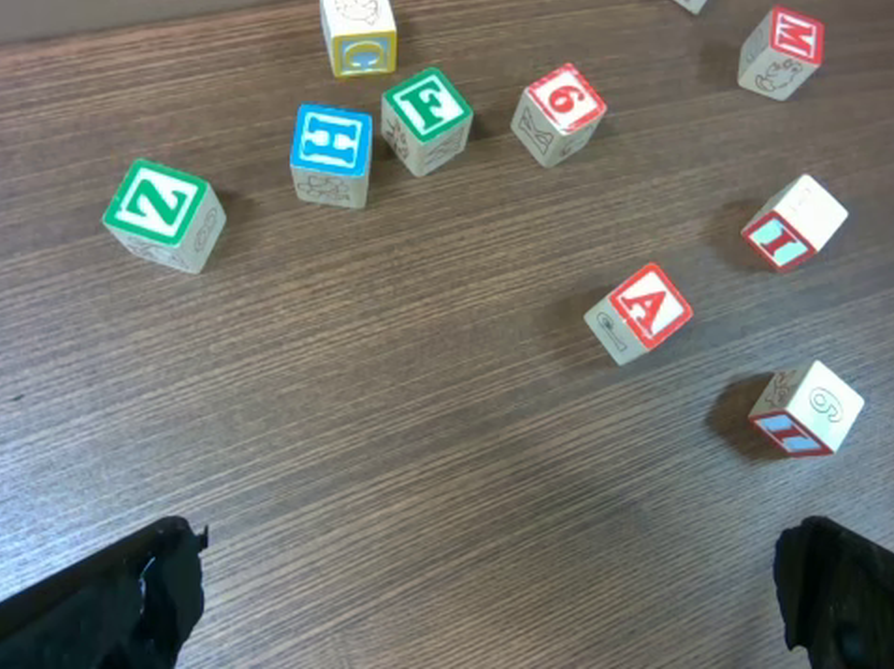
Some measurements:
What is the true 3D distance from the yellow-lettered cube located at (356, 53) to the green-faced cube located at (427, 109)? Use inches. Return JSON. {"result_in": 2.0}
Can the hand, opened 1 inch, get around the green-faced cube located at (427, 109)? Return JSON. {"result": false}
